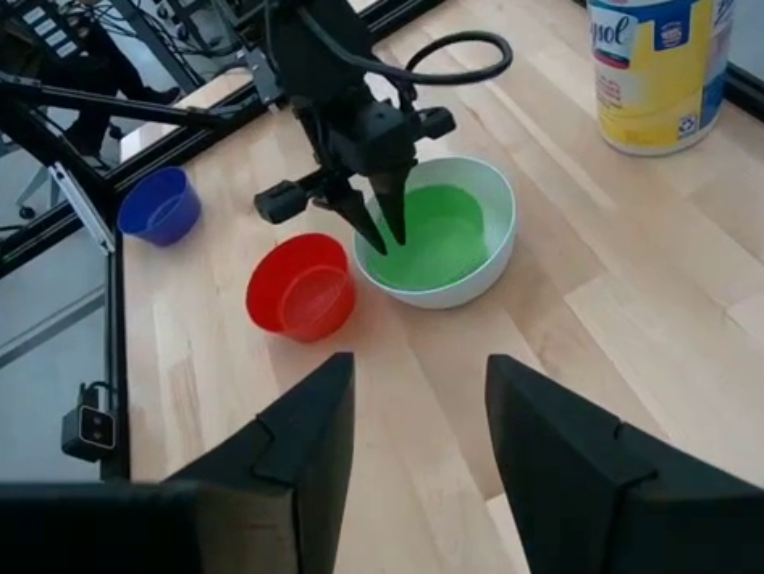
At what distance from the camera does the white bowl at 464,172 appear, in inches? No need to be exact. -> 21
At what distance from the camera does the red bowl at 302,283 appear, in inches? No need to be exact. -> 23
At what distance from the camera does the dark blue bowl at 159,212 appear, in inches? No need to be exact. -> 30
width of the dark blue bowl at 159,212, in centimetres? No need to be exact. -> 11
